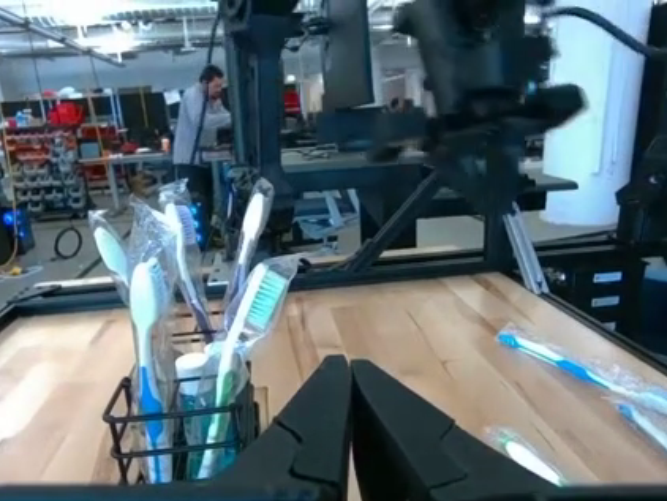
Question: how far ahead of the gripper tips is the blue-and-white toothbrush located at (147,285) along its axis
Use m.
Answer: 0.129 m.

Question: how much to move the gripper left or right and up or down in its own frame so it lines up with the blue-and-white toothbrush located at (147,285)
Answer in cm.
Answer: 8.3 cm left / 2.4 cm down.

